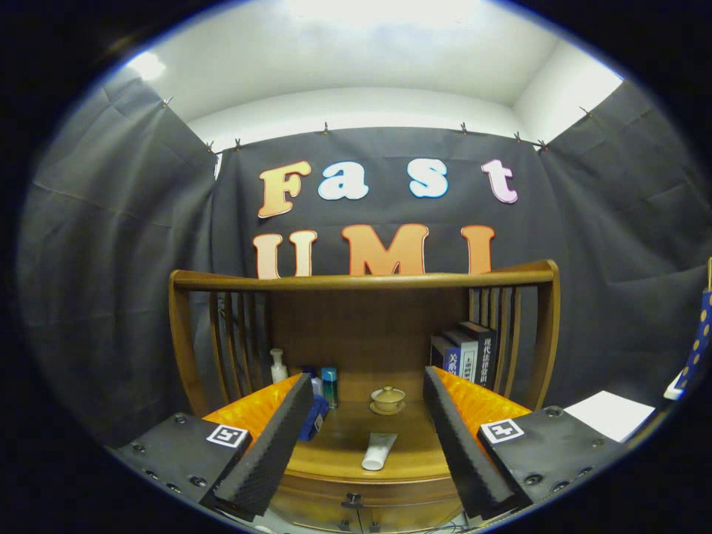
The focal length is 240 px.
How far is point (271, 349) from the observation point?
0.662m

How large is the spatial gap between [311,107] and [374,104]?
0.417 metres

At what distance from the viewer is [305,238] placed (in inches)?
42.82

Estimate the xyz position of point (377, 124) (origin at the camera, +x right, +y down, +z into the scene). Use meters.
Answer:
(0.109, -0.941, 1.172)

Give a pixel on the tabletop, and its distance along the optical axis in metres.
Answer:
(339, 444), 0.395 metres

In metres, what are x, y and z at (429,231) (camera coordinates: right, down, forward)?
(0.309, -0.178, 0.993)

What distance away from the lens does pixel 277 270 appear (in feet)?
3.615

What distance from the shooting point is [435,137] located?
104.5 centimetres

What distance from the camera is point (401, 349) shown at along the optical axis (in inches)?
24.95

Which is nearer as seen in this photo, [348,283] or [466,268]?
[348,283]

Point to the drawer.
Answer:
(361, 498)

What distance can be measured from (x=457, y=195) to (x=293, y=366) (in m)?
1.024

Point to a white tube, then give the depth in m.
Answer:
(379, 451), 0.340 m

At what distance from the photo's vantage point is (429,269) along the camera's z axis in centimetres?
96.6

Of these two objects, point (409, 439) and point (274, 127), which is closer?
point (409, 439)

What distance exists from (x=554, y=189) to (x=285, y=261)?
1.497m

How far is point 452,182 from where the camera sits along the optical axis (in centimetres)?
100.4

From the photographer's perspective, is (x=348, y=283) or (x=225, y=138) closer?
(x=348, y=283)

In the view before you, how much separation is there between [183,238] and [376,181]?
104.5 centimetres

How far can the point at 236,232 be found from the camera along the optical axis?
1187 millimetres
